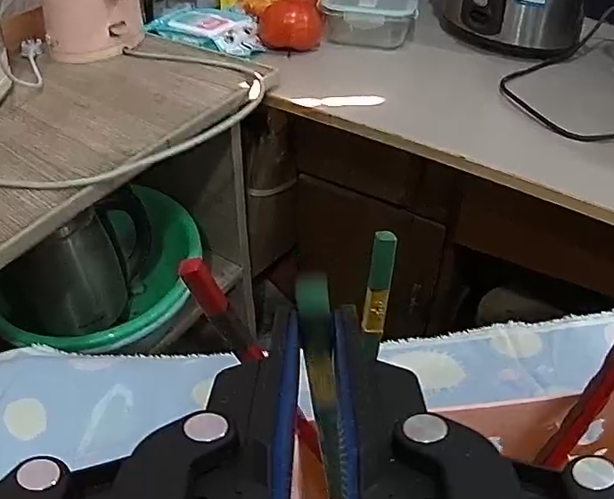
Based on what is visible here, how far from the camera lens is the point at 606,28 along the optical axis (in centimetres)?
92.1

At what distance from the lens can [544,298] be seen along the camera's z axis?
964 millimetres

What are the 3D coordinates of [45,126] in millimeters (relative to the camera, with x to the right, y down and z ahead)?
(-299, -132, 562)

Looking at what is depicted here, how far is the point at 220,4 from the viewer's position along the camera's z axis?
2.732 ft

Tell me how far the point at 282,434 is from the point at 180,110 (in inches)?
21.64

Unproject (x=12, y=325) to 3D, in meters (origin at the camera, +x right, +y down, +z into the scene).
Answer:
(-0.393, 0.112, 0.657)

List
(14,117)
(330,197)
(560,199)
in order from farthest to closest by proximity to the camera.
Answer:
(330,197) > (14,117) > (560,199)

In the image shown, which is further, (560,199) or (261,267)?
(261,267)

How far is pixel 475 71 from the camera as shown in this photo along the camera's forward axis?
2.407ft

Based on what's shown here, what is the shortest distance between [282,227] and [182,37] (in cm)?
40.0

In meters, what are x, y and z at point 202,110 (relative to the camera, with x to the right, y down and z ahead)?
(-0.116, -0.153, 0.586)

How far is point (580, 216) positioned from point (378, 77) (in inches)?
12.77

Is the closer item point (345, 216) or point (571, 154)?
point (571, 154)

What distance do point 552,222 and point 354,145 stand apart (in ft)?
1.026

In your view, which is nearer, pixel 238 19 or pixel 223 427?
pixel 223 427

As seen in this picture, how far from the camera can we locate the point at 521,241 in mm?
697

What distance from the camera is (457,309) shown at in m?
0.953

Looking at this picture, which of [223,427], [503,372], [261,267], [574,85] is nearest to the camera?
[223,427]

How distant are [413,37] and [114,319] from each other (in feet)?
2.075

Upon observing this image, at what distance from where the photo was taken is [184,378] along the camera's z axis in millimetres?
390

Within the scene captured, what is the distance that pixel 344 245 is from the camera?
3.095ft

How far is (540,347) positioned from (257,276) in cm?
70.2

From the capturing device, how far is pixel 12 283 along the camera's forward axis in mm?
695
